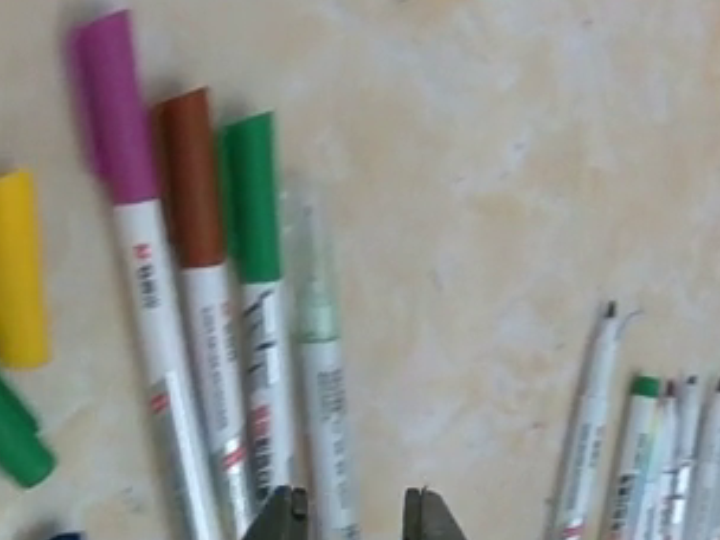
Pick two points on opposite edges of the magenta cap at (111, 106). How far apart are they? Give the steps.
Physical size ≈ 3.9 cm
Opposite edges: (96, 19), (128, 201)
Size in the image = √((128 - 96)² + (201 - 19)²) = 185 px
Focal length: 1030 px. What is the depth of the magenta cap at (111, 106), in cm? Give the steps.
Distance = focal length × physical size / size in the image = 1030 × 3.9 / 185 = 21.7 cm
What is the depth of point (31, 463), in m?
0.223
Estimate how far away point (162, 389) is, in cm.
24.5
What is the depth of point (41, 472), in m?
0.224
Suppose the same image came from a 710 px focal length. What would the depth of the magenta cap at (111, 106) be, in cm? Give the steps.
Distance = focal length × physical size / size in the image = 710 × 3.9 / 185 = 15.0 cm
